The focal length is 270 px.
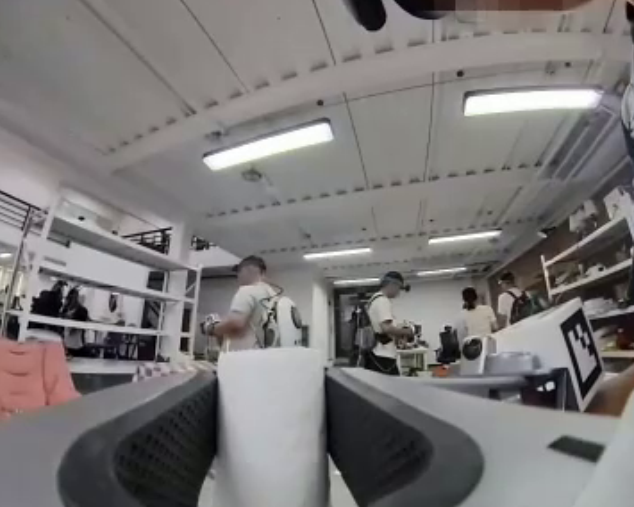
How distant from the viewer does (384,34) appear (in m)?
1.543

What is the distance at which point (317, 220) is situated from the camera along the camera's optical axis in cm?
460.1

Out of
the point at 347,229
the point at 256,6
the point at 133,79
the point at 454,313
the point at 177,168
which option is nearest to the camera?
the point at 256,6

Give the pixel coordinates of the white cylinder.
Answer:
[270, 441]

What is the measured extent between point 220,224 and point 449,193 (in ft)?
11.882

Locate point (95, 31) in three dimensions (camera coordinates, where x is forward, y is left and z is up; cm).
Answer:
(112.5, 148.8, 156.3)

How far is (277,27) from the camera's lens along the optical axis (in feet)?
4.710

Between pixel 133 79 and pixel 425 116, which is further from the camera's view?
pixel 425 116

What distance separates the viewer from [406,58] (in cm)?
166.0

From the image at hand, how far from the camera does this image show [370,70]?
1733mm

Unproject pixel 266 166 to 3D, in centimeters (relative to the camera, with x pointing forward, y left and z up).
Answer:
(306.5, 58.2, 103.9)

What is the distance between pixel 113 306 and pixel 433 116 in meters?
6.299

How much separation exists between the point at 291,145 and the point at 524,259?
6.708 metres

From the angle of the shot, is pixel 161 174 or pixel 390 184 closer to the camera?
pixel 161 174

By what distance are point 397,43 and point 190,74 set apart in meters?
1.584

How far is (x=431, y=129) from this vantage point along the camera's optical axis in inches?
99.12

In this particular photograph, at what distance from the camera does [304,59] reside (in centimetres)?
170.4

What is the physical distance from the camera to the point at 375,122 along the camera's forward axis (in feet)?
7.935
